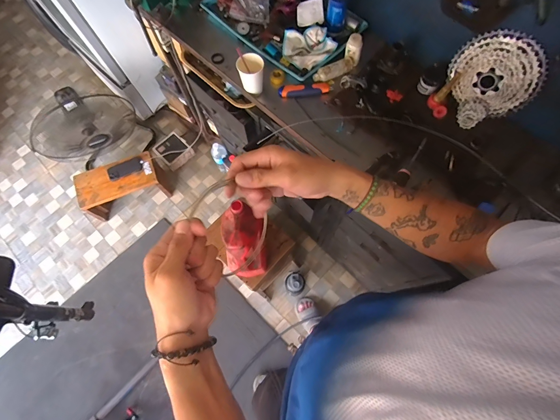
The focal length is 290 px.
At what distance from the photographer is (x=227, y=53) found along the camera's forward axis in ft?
2.920

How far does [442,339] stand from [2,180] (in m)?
2.409

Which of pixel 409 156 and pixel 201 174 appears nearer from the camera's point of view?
pixel 409 156

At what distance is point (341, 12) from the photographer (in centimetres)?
81.6

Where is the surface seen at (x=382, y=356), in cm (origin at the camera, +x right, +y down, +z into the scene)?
(10.8, 15.4, 30.6)

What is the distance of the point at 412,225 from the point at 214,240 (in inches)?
34.76

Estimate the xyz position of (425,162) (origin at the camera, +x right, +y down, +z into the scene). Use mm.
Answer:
(373, -121, 744)

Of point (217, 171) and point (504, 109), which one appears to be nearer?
point (504, 109)

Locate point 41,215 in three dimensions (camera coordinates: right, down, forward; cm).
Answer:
(-139.1, 3.1, 170.2)

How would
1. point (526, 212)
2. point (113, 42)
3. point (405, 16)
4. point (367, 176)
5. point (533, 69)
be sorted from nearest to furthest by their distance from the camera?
point (367, 176)
point (533, 69)
point (526, 212)
point (405, 16)
point (113, 42)

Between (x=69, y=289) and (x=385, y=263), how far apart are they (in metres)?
1.609

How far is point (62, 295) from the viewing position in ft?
5.098

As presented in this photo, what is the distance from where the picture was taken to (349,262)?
138.7 cm

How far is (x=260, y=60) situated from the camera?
0.763 meters

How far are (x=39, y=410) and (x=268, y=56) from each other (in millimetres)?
1945

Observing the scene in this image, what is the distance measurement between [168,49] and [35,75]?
1574 millimetres

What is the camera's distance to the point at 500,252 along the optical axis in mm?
359

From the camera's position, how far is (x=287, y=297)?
58.59 inches

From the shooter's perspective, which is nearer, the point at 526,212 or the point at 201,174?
the point at 526,212

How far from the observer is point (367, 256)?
116.7 centimetres

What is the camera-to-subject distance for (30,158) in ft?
5.894

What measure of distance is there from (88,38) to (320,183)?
4.835ft

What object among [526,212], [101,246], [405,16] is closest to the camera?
[526,212]
